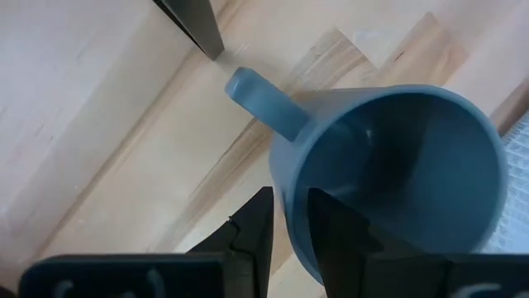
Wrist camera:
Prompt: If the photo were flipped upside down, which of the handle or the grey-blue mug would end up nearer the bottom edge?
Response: the handle

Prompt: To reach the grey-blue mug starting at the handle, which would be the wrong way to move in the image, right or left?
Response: left

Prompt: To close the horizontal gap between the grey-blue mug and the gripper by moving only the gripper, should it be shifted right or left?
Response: right

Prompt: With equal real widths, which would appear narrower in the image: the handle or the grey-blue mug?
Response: the grey-blue mug

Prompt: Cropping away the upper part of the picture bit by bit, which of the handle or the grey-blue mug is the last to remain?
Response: the grey-blue mug

